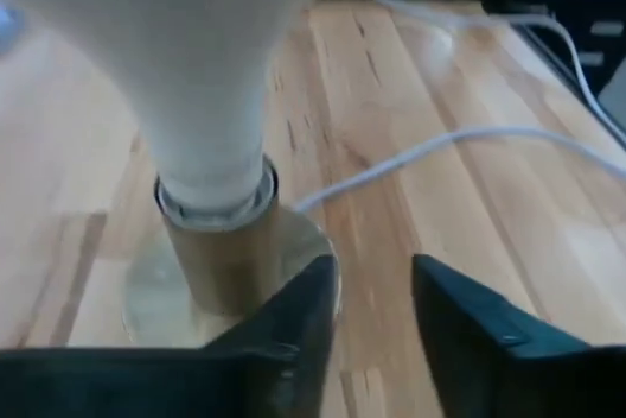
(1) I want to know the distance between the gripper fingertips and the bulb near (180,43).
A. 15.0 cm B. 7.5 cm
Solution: B. 7.5 cm
